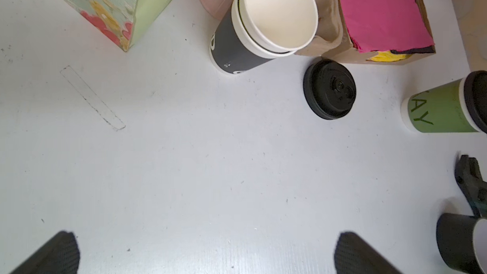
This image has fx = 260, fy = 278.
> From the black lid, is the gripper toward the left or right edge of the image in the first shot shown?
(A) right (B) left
B
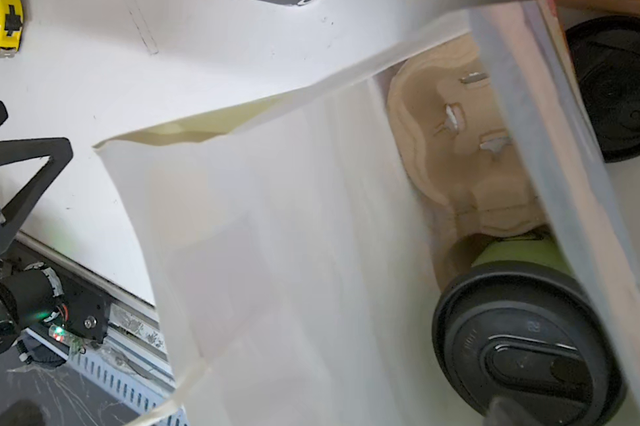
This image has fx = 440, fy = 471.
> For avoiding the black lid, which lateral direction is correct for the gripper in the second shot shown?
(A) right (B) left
B
